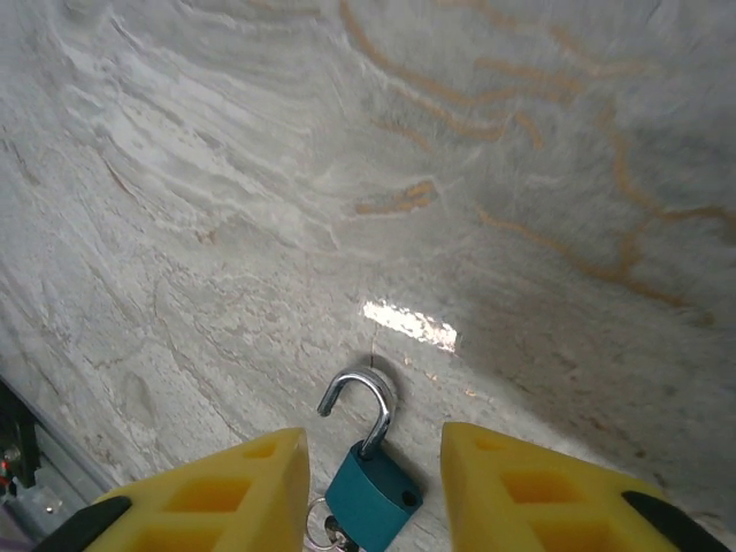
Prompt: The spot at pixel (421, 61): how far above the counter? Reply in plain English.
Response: Its height is 0.0 cm.

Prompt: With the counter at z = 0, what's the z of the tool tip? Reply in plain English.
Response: The tips are 2.9 cm up.

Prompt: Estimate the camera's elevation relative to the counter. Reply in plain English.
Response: The camera is at 9.6 cm.

